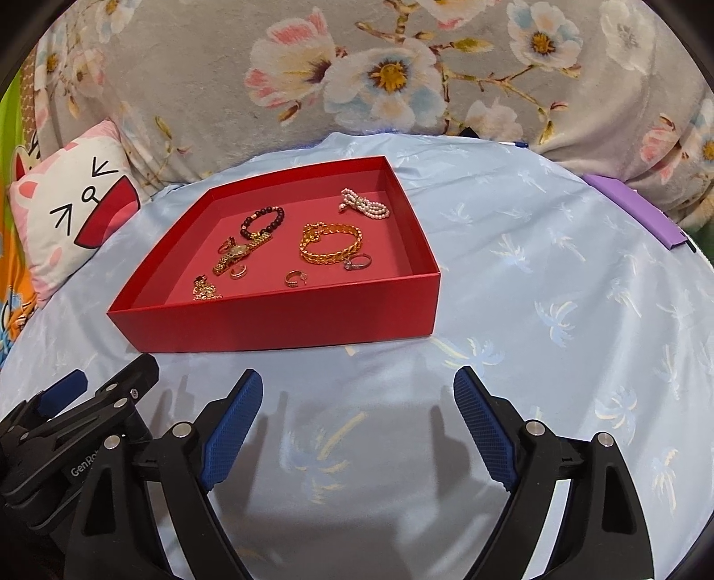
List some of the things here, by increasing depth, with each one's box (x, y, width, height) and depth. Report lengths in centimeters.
red box: [108, 157, 332, 195], 22.6 cm
gold watch: [212, 233, 60, 43], 25.7 cm
gold bracelet: [299, 222, 63, 43], 27.4 cm
white pearl bracelet: [339, 188, 51, 32], 29.0 cm

